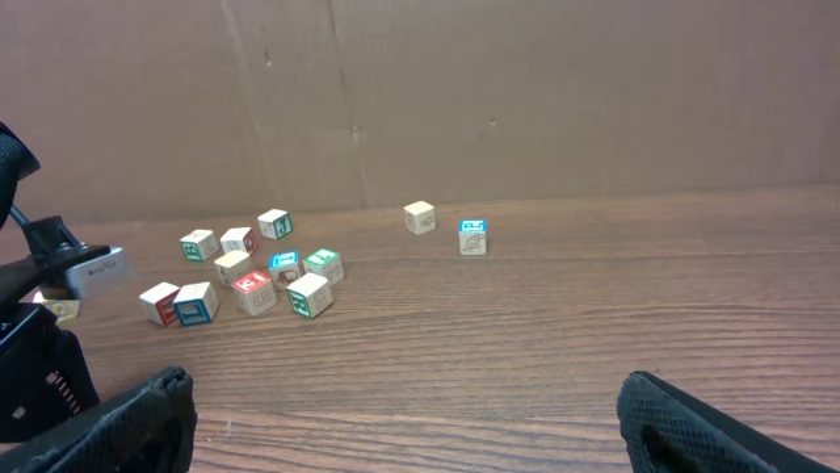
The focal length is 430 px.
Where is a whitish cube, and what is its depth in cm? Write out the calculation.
Pixel: (474, 227)
Endpoints: (473, 220), (473, 254)
Apparent size = 254 - 220 = 34 px
True size ≈ 3.9 cm
Depth = focal length · true size / apparent size = 430 · 3.9 / 34 = 49.3 cm
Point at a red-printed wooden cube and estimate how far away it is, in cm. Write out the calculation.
Pixel: (255, 288)
Endpoints: (247, 276), (264, 310)
Apparent size = √((264 - 247)² + (310 - 276)²) = 38 px
True size ≈ 3.9 cm
Depth = focal length · true size / apparent size = 430 · 3.9 / 38 = 44.1 cm
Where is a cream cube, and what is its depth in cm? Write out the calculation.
Pixel: (310, 293)
Endpoints: (291, 307), (330, 284)
Apparent size = √((330 - 291)² + (307 - 284)²) = 45 px
True size ≈ 4.4 cm
Depth = focal length · true size / apparent size = 430 · 4.4 / 45 = 42.0 cm
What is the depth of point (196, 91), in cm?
60.4
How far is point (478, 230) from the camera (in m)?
0.47
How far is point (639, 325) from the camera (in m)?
0.35
